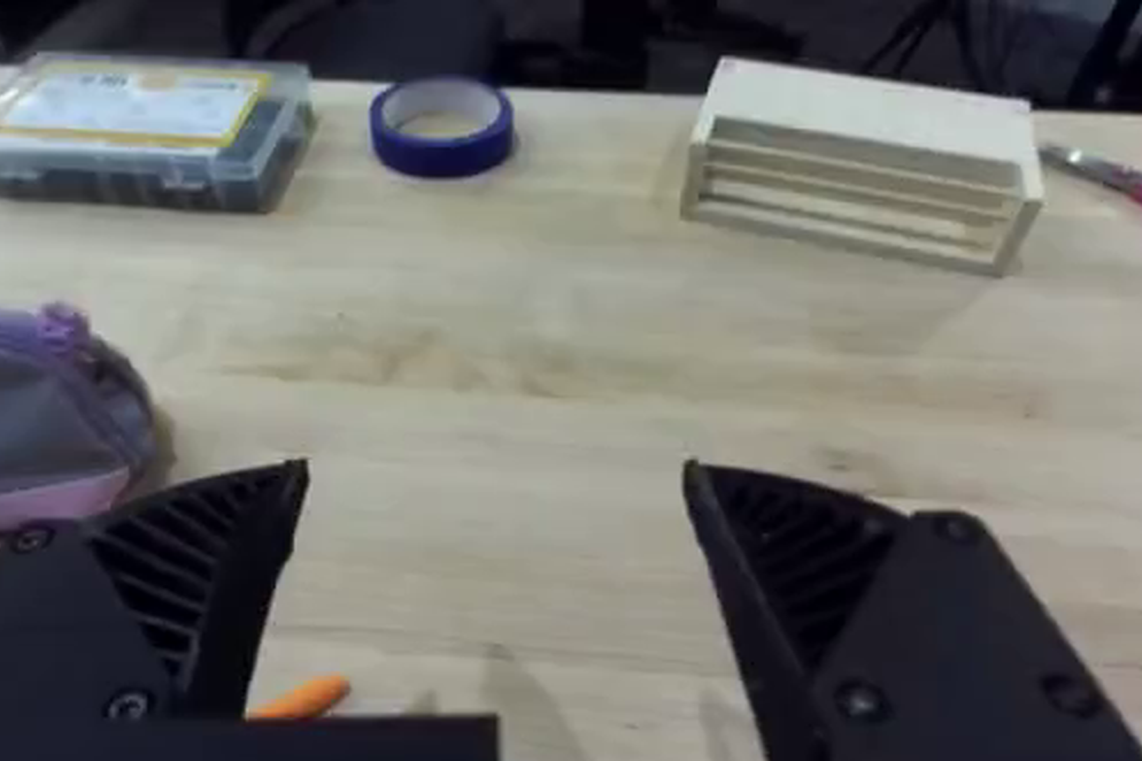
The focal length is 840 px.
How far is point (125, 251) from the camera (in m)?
0.497
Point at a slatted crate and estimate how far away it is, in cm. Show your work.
Pixel: (865, 168)
Edge pixels: (693, 137), (1045, 194)
Size in pixels = √((1045 − 693)² + (194 − 137)²) = 357 px
True size ≈ 18.5 cm
Depth = focal length × true size / size in pixels = 840 × 18.5 / 357 = 43.5 cm
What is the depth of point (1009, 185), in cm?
46.2
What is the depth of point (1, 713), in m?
0.106
